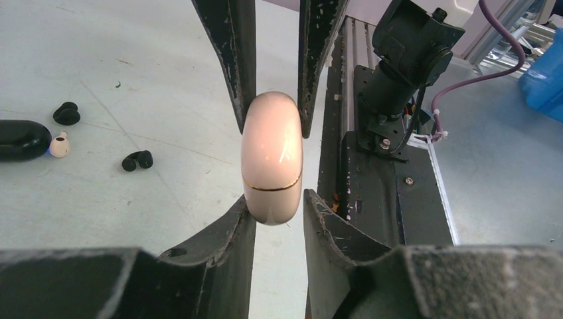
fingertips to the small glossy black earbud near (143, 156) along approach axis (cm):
9
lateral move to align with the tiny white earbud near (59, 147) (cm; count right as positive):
-20
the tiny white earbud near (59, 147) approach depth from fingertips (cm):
9
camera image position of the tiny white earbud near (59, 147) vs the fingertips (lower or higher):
higher
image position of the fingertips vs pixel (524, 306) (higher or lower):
higher
